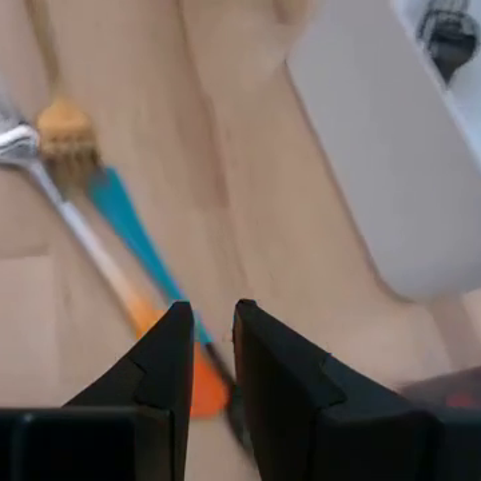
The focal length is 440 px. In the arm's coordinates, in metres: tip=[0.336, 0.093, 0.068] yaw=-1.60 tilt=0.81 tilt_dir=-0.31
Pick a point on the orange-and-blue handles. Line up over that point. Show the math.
Orange-and-blue handles: pixel (143, 313)
Where the gripper would land: (144, 364)
Gap right in the image ≈ -0.002 m
Gap up in the image ≈ 0.022 m
Image right, in the arm's axes = (cos(yaw), sin(yaw)) = (cos(-1.60), sin(-1.60)) = (-0.029, -1.000)
Image up, in the arm's axes = (-sin(yaw), cos(yaw)) = (1.000, -0.029)
Move = gap right × image right + gap up × image up = -0.002 × (-0.029, -1.000) + 0.022 × (1.000, -0.029) = (0.022, 0.001) m
Goal = tip + move = (0.336, 0.093) + (0.022, 0.001) = (0.358, 0.094) m
Distance to move = √(0.022² + 0.001²) = 0.022 m
Lined up to begin with (within 0.02 m)? 0.022 ≥ 0.02, so no
